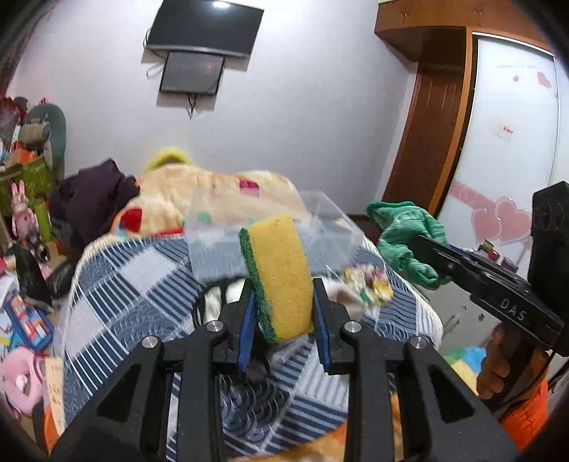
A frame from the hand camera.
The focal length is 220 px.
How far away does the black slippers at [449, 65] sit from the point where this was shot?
I can't spot any black slippers.
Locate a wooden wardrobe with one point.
[445, 124]
